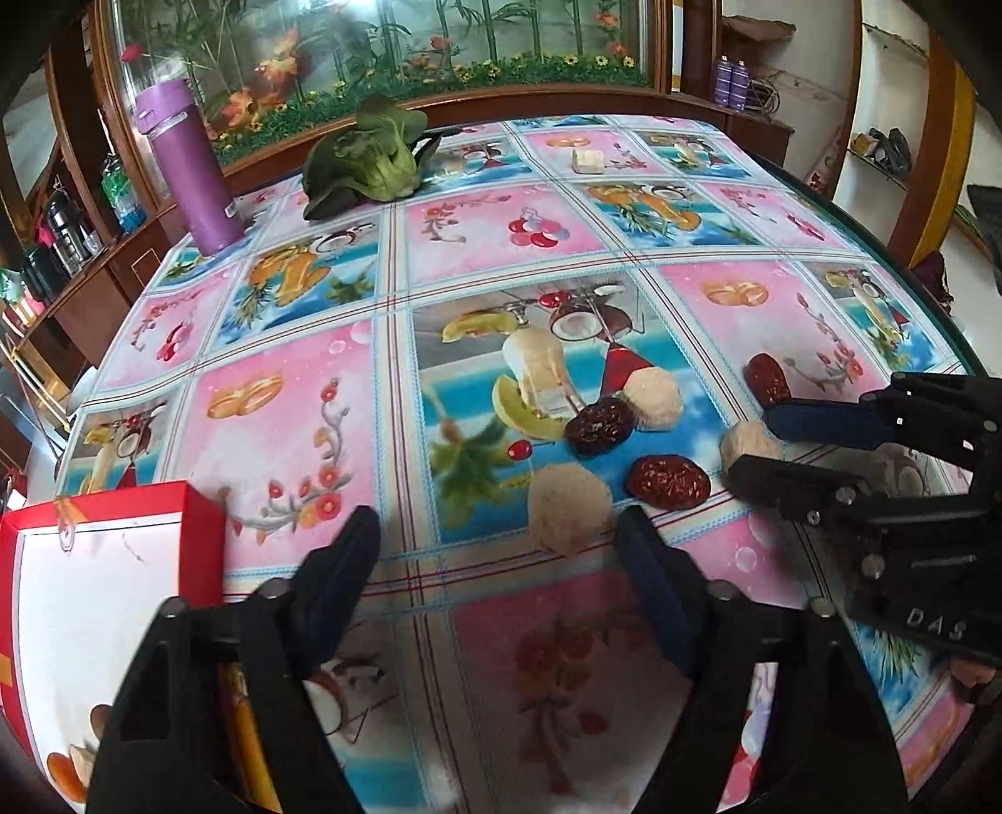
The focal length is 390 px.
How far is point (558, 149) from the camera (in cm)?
34.7
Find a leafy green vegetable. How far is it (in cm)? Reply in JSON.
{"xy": [367, 157], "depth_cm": 25.0}
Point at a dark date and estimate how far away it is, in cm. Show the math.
Pixel: (599, 427)
Edge pixels: (586, 406), (614, 448)
Apparent size = sqrt((614 - 586)^2 + (448 - 406)^2) = 50 px
True size ≈ 1.8 cm
Distance from the camera = focal length * true size / apparent size = 390 * 1.8 / 50 = 14.0 cm
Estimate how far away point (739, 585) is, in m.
0.104
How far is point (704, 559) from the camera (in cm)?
11.1
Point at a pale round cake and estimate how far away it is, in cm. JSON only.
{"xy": [568, 511], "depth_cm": 11.3}
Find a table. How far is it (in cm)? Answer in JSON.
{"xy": [301, 401], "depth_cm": 16.8}
